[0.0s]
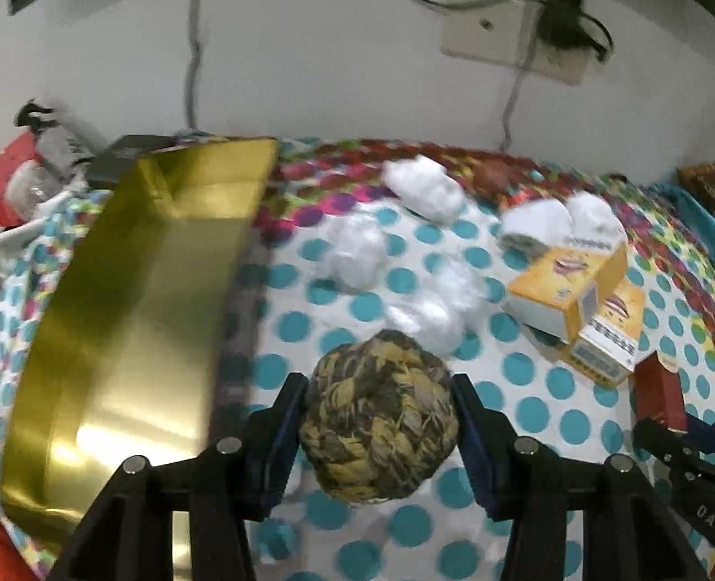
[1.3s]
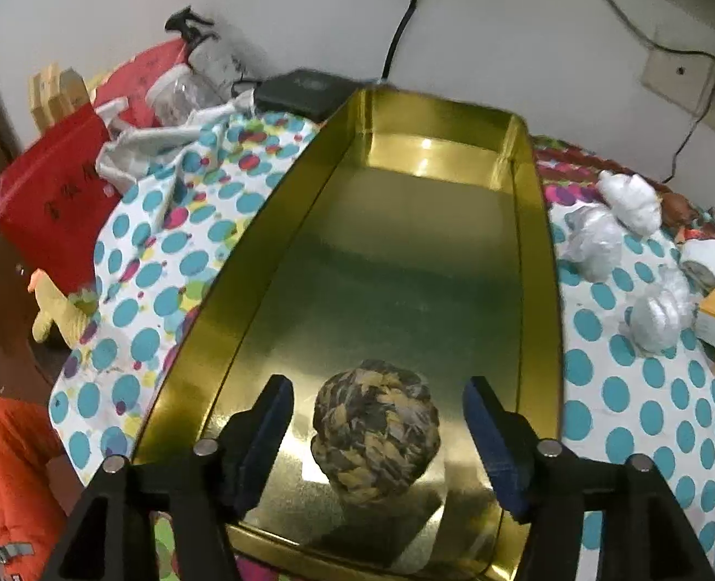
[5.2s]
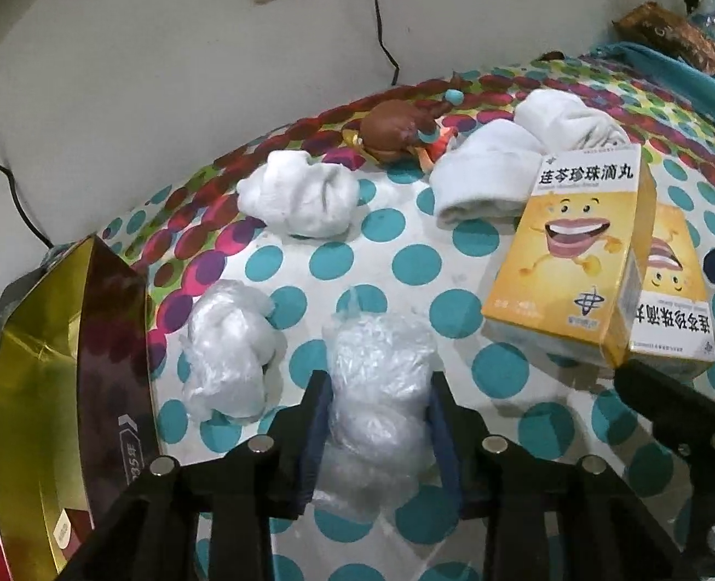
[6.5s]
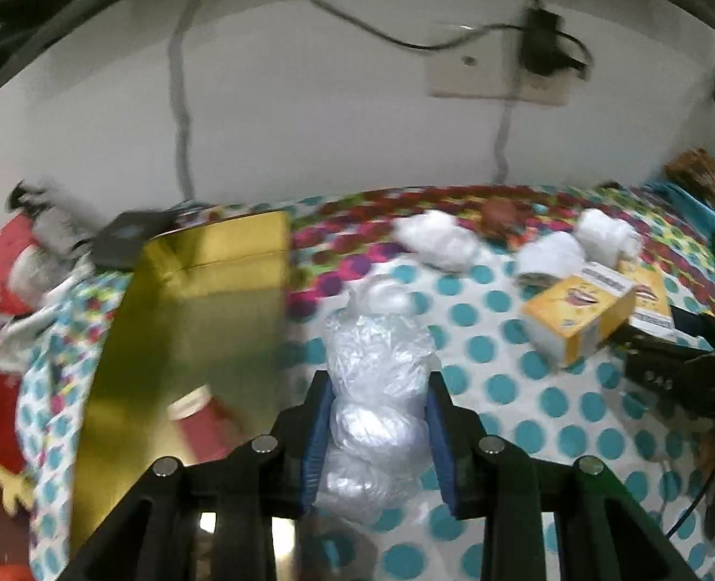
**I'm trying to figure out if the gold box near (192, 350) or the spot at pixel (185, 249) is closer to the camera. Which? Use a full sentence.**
Between the gold box near (192, 350) and the spot at pixel (185, 249), the lens is nearest to the gold box near (192, 350).

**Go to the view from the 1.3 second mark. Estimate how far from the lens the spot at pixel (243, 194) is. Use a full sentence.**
In camera coordinates, the spot at pixel (243, 194) has a depth of 10 inches.

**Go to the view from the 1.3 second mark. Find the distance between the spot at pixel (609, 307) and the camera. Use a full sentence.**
From the lens, the spot at pixel (609, 307) is about 7 inches away.

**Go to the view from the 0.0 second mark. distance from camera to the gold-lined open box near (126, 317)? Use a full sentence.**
From the look of it, the gold-lined open box near (126, 317) is 8 inches from the camera.

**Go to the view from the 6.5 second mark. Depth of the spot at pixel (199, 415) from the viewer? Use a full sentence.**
Seen from the camera, the spot at pixel (199, 415) lies at a depth of 7 inches.

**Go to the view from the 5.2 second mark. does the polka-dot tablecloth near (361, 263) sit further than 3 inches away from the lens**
yes

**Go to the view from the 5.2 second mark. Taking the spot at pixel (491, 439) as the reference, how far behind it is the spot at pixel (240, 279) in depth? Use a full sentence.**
The distance from the camera to the spot at pixel (240, 279) minus the distance to the spot at pixel (491, 439) comes out to 4 inches.

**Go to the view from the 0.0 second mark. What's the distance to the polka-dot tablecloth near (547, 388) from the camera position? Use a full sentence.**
The polka-dot tablecloth near (547, 388) is at a depth of 7 inches.

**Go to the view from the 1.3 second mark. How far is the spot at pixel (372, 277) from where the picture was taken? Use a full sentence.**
Seen from the camera, the spot at pixel (372, 277) lies at a depth of 8 inches.

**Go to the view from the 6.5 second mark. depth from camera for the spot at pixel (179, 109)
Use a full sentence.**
The estimated depth of the spot at pixel (179, 109) from the camera is 12 inches.

